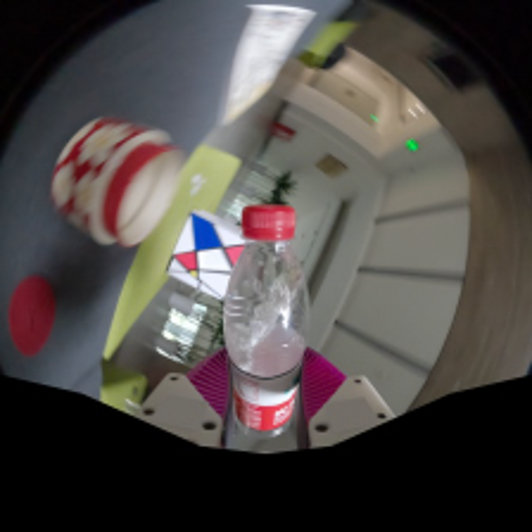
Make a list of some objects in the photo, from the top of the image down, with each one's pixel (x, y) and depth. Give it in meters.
green plant: [283, 186]; 5.747 m
colorful geometric panel: [205, 236]; 0.596 m
colorful geometric panel: [233, 252]; 0.615 m
colorful geometric panel: [188, 260]; 0.605 m
colorful geometric panel: [214, 260]; 0.613 m

